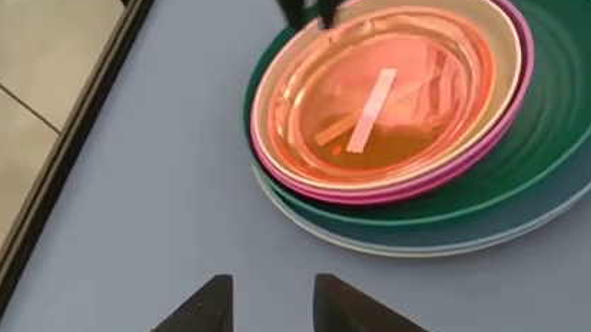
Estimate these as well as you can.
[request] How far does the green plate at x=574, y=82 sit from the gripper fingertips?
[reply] 29.3 centimetres
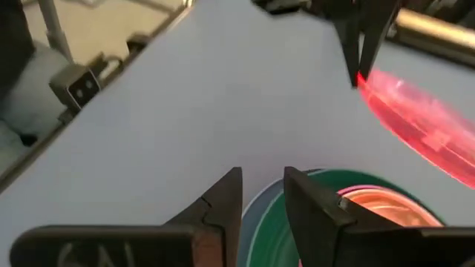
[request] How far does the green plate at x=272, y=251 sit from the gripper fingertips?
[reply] 15.5 centimetres
